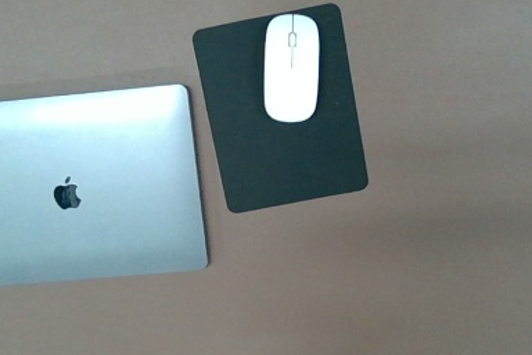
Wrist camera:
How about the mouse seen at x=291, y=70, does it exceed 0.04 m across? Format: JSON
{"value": true}

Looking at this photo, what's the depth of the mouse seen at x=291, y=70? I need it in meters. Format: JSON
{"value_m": 0.570}

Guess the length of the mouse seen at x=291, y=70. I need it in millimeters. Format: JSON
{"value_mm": 114}

